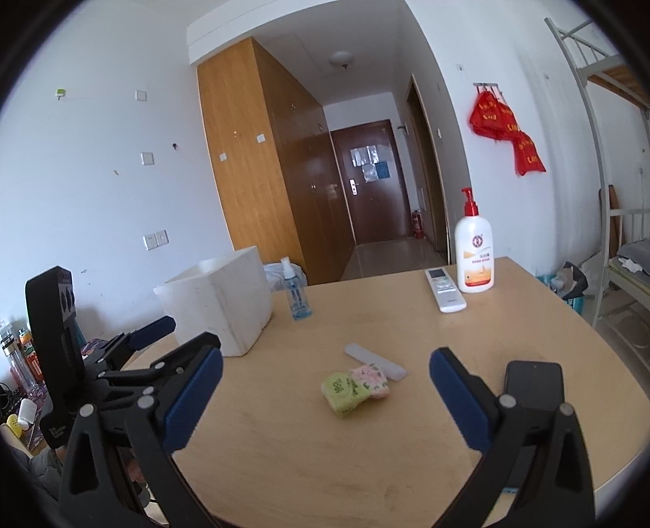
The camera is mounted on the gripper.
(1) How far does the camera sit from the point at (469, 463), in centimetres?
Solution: Around 14.5 centimetres.
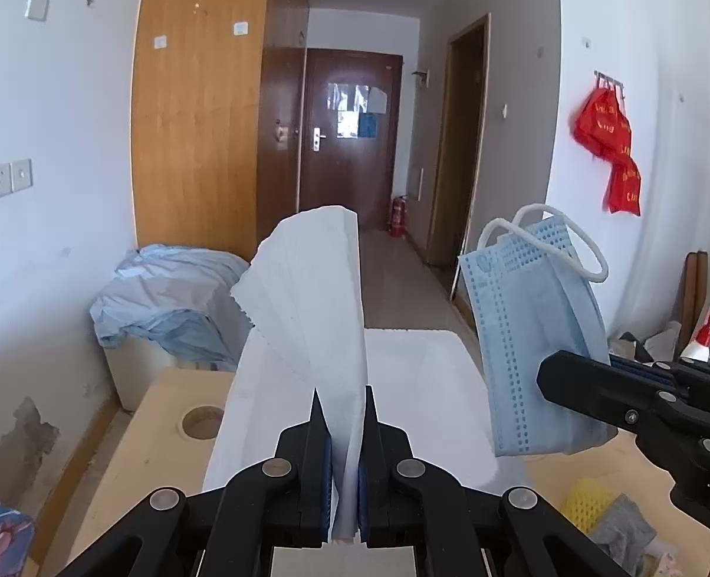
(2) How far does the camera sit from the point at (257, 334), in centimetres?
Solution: Around 27.9 centimetres.
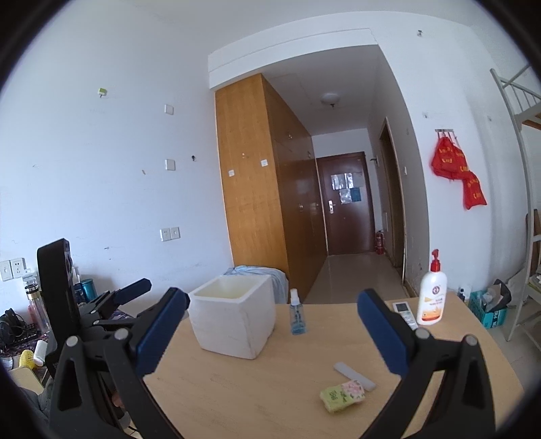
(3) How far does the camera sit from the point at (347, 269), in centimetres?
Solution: Around 313.6 centimetres.
